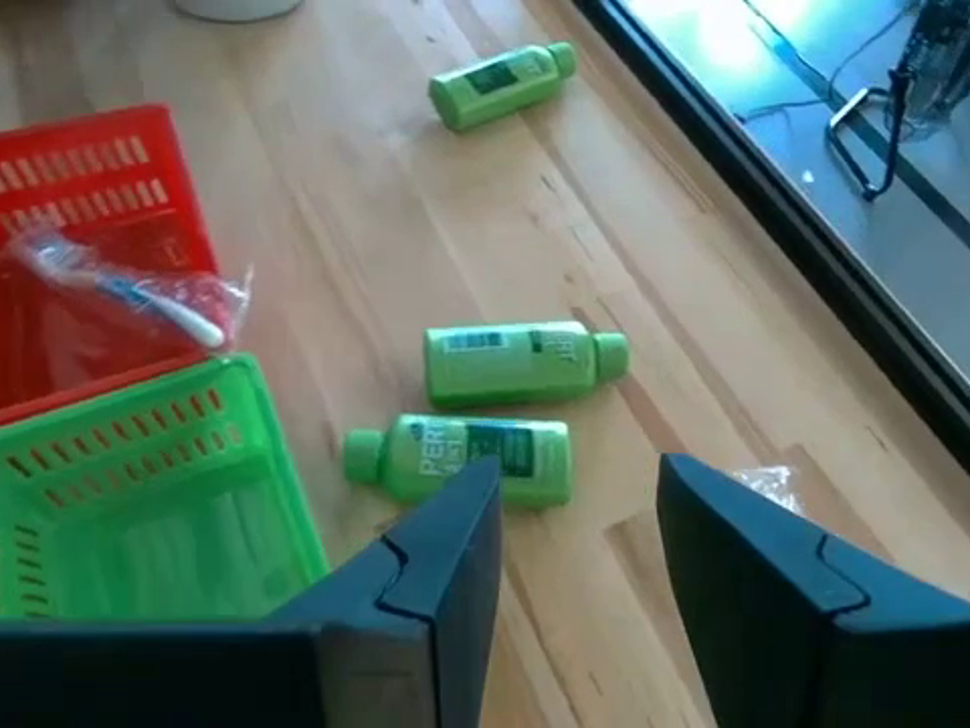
Operator: Should the end effector go left or right so it's aligned with the red basket seen at (15, 344)? Answer in JSON.
Robot: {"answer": "left"}
Operator: How much approach distance remains between the fingertips and the red basket seen at (15, 344)? Measure in mm. Answer in JSON.
Robot: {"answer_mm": 191}
